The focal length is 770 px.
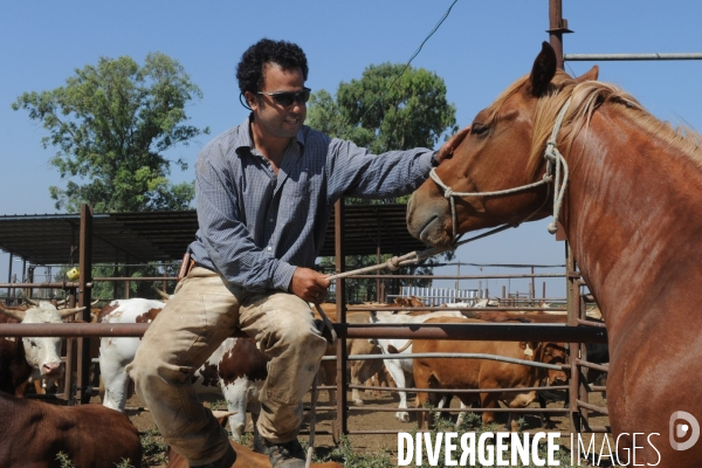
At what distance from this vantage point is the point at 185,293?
10.3 feet

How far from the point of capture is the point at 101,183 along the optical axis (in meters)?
37.2

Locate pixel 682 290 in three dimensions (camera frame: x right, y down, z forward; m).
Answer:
(0.96, 0.16, 2.22)

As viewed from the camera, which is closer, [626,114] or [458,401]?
[626,114]

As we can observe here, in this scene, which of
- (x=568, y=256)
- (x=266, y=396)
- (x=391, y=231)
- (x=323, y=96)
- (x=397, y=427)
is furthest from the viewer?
(x=323, y=96)

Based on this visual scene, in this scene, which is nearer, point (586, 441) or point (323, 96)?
point (586, 441)

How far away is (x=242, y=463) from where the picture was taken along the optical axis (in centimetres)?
412

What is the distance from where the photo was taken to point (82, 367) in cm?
709

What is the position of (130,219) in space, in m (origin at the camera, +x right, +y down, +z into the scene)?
(-5.42, -0.36, 18.95)

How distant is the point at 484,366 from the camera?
9.83 meters

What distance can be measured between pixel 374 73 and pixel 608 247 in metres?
34.6

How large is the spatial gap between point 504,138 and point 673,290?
836 mm

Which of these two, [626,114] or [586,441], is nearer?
[626,114]

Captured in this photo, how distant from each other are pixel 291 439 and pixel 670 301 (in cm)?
157

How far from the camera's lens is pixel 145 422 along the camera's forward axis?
11133mm

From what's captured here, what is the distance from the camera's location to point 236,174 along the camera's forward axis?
313 cm

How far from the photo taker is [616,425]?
230 centimetres

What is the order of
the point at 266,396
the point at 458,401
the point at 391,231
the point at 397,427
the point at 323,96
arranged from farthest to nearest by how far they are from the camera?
the point at 323,96
the point at 391,231
the point at 458,401
the point at 397,427
the point at 266,396

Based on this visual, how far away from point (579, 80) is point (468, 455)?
2.96 metres

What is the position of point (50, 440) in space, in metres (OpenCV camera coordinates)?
(-1.93, 1.33, 4.95)

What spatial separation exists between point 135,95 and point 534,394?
31.6 meters

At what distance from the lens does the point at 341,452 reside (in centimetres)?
620

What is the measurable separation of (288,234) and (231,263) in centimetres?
30
